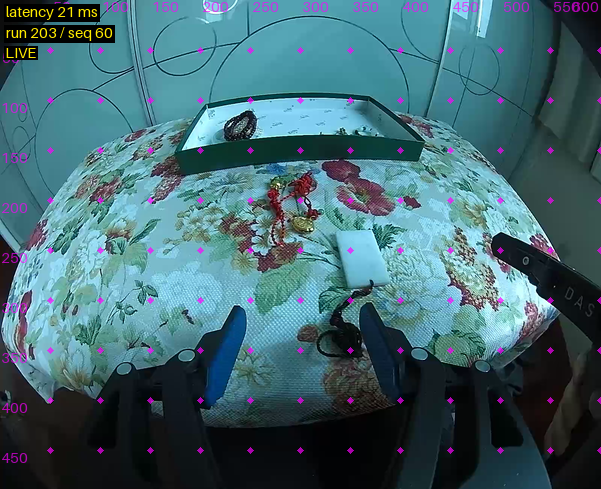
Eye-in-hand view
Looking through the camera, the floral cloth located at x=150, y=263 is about 17.6 cm away.
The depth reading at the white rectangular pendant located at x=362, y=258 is 18.1 cm.
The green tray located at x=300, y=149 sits 25.7 cm from the camera.
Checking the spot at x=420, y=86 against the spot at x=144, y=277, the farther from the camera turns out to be the spot at x=420, y=86.
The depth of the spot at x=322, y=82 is 42.0 cm.
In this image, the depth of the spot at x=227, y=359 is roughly 8.4 cm.
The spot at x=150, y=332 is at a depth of 13.9 cm.
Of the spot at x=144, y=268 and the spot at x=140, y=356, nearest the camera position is the spot at x=140, y=356.
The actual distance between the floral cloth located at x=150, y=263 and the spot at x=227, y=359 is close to 14.5 cm.
